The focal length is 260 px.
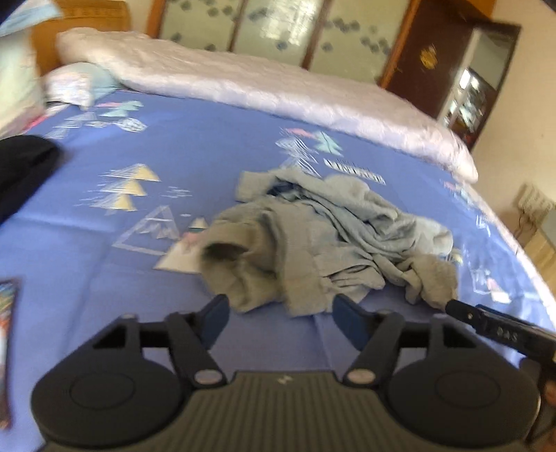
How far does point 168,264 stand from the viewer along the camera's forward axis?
257 millimetres

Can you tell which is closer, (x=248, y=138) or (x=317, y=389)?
(x=317, y=389)

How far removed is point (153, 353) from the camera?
17.8 centimetres

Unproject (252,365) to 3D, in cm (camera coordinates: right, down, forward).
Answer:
(-2.8, 11.1, 20.5)

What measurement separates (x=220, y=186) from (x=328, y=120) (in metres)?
0.51

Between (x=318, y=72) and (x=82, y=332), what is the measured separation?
219.9 cm

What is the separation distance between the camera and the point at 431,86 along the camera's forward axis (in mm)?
1909

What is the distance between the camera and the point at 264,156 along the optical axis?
0.50 metres

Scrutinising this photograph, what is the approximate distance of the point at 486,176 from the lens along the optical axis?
1592 mm

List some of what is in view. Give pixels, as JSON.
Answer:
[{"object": "pants", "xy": [313, 240]}, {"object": "dark garment", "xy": [21, 170]}]

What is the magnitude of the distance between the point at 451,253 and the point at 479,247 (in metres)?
0.16

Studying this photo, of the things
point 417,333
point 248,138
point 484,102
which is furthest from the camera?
point 484,102

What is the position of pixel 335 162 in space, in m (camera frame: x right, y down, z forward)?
(0.119, -0.175, 0.579)

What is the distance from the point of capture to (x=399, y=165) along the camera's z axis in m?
0.72

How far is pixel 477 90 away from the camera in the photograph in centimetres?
188.9

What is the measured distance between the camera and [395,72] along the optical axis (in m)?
1.78

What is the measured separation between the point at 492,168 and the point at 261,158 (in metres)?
2.03

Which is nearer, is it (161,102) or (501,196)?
(161,102)
